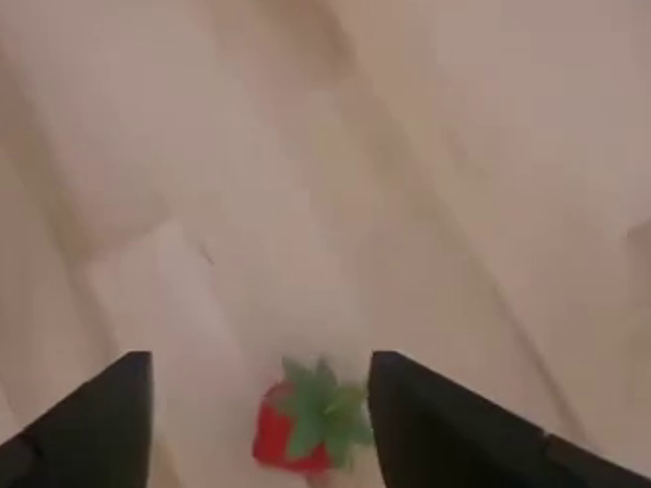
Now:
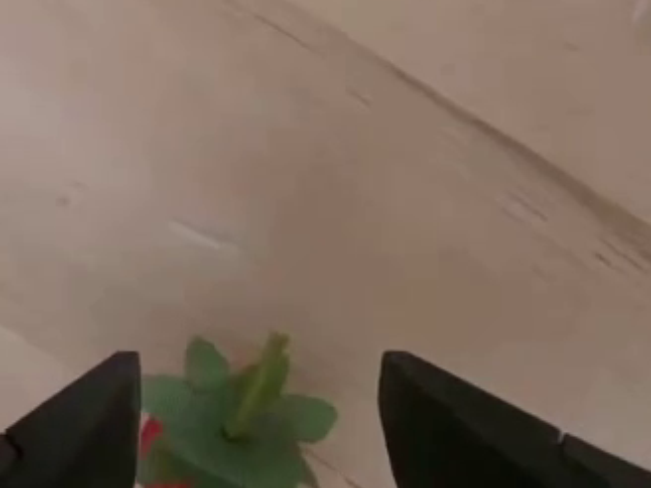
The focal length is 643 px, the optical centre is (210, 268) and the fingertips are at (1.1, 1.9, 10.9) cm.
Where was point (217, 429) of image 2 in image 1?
[317, 408]
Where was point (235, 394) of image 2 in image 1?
[334, 396]
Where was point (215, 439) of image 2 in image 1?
[314, 412]
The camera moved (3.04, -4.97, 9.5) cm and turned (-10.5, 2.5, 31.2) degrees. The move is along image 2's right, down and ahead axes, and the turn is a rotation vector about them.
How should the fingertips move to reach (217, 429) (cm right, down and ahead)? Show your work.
Match in image 1: (317, 408)
Lens distortion: small
Corrected for the turn = (317, 408) rotated by (10.5, -2.5, -31.2) degrees = (313, 227)
Parallax in y = 227 − 429 = -202 px
Pixels from centre = 227 − 268 = -41 px
Depth = (focal length × move down − pixels from centre × move ahead) ÷ parallax = (643 × (-4.97) − (-41) × 9.5) ÷ (-202) = (-3195.71 − (-389.5)) ÷ (-202) = -2806.21 ÷ (-202) = 13.9 cm
Right of the camera = (x − centre x) × depth ÷ focal length = (217 − 210) × 13.9 ÷ 643 = 0.2 cm
Down from the camera = (y − centre y) × depth ÷ focal length = (429 − 268) × 13.9 ÷ 643 = 3.5 cm
Offset = (right, down, depth) − fingertips = (0.2, 3.5, 13.9) − (1.1, 1.9, 10.9) = (-0.9, 1.6, 3.0) cm
Would the fingertips close on that exact spot? no
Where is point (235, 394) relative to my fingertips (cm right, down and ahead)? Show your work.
Match in image 1: (334, 396)
Lens distortion: small
Corrected for the turn = (334, 396) rotated by (10.5, -2.5, -31.2) degrees = (322, 208)
Parallax in y = 208 − 394 = -186 px
Pixels from centre = 208 − 268 = -60 px
Depth = (focal length × move down − pixels from centre × move ahead) ÷ parallax = (643 × (-4.97) − (-60) × 9.5) ÷ (-186) = (-3195.71 − (-570)) ÷ (-186) = -2625.71 ÷ (-186) = 14.1 cm
Right of the camera = (x − centre x) × depth ÷ focal length = (235 − 210) × 14.1 ÷ 643 = 0.5 cm
Down from the camera = (y − centre y) × depth ÷ focal length = (394 − 268) × 14.1 ÷ 643 = 2.8 cm
Offset = (right, down, depth) − fingertips = (0.5, 2.8, 14.1) − (1.1, 1.9, 10.9) = (-0.6, 0.9, 3.2) cm
Would the fingertips close on that exact spot? no
